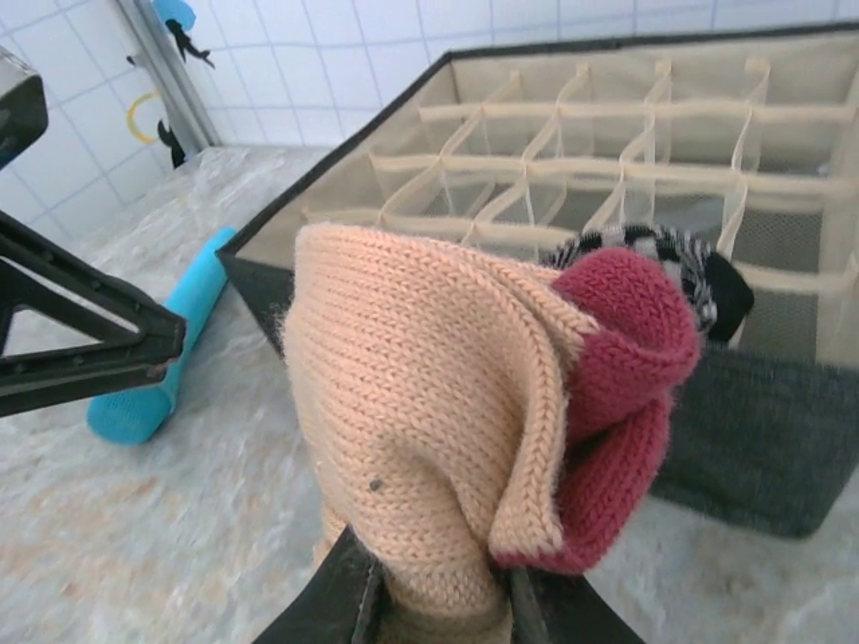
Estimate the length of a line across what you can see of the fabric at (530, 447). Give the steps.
True size ≈ 4.8 cm
Edge pixels: (303, 427), (660, 459)
Apparent size = √((660 − 303)² + (459 − 427)²) = 358 px
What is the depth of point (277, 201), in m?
0.340
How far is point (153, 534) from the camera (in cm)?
29.8
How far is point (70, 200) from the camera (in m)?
0.670
